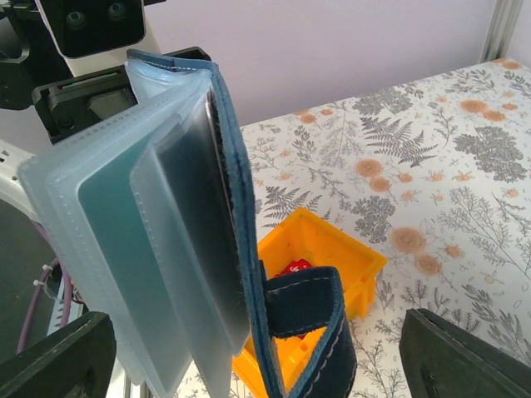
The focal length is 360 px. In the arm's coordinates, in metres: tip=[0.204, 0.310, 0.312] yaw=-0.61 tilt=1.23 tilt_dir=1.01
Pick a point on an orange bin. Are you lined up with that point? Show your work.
Orange bin: at (305, 237)
Spot straight below the gripper: below the image
Error right in the image ≈ 0.014 m
Error up in the image ≈ 0.239 m
Image right, in the arm's axes = (cos(yaw), sin(yaw)) = (cos(-0.61), sin(-0.61)) = (0.820, -0.573)
Image up, in the arm's axes = (-sin(yaw), cos(yaw)) = (0.573, 0.820)
Move = error right × image right + error up × image up = 0.014 × (0.820, -0.573) + 0.239 × (0.573, 0.820) = (0.148, 0.188) m
Goal = tip + move = (0.204, 0.310) + (0.148, 0.188) = (0.352, 0.498) m
Distance to move = √(0.148² + 0.188²) = 0.239 m
Lined up (within 0.02 m)? 0.239 ≥ 0.02, so no
